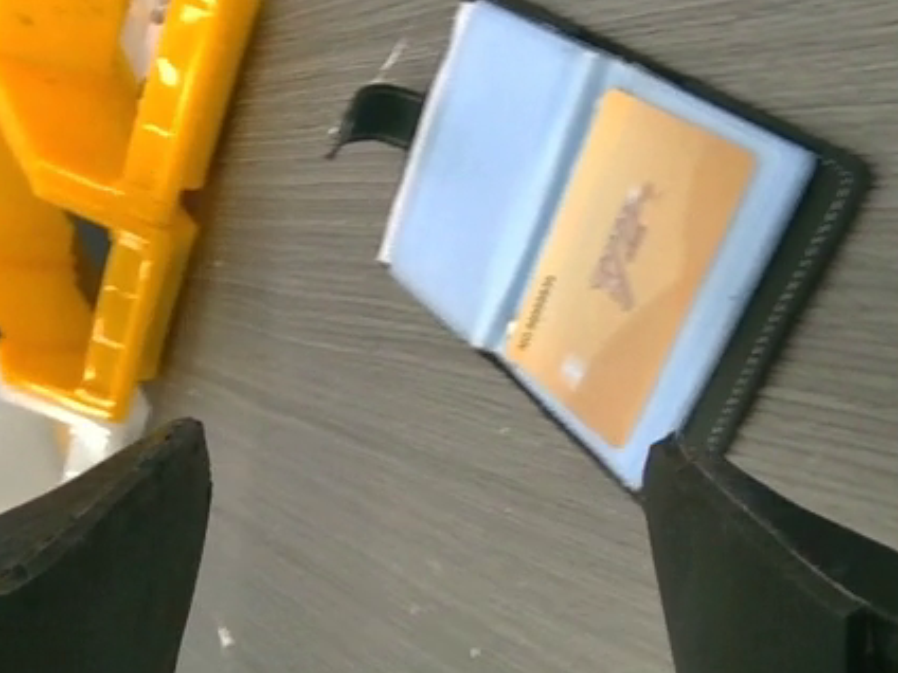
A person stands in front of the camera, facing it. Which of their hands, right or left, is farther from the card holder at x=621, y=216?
Right.
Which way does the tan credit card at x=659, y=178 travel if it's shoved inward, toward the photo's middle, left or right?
Left.
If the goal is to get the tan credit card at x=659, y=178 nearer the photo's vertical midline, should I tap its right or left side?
Right.
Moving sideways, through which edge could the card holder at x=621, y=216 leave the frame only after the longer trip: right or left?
Left.
